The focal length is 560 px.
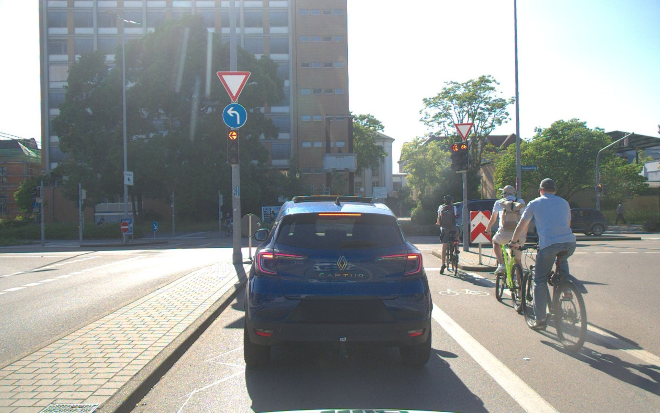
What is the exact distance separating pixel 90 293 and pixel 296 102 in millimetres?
71156

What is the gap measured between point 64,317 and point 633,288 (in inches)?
385

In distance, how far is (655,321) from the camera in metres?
7.54

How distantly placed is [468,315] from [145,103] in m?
46.4

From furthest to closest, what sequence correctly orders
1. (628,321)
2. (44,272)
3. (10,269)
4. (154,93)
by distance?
(154,93) > (10,269) > (44,272) > (628,321)

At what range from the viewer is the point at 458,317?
7794mm

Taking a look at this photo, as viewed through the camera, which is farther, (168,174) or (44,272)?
(168,174)

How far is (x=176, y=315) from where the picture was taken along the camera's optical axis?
714cm

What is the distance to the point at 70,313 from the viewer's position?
8313 mm

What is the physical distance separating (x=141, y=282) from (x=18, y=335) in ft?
15.7

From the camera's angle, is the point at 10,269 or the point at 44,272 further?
the point at 10,269

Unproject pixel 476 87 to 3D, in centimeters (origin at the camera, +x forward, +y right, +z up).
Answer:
(6644, 1693, 1320)

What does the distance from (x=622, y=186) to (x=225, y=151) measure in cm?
4121

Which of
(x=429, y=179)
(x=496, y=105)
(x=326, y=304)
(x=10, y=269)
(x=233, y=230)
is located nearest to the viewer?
(x=326, y=304)

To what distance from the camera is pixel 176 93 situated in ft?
164

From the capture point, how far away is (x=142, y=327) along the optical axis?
6335 millimetres

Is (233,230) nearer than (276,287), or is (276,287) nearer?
(276,287)

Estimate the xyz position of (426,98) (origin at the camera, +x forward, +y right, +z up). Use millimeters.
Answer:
(68595, 11252, 12325)

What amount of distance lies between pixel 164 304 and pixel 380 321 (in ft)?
13.9

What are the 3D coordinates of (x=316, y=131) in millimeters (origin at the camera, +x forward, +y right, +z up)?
(79635, -2689, 9786)

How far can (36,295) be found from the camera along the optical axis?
10084 mm

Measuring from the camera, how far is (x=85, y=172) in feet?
152

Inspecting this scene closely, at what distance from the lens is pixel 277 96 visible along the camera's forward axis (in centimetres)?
5783
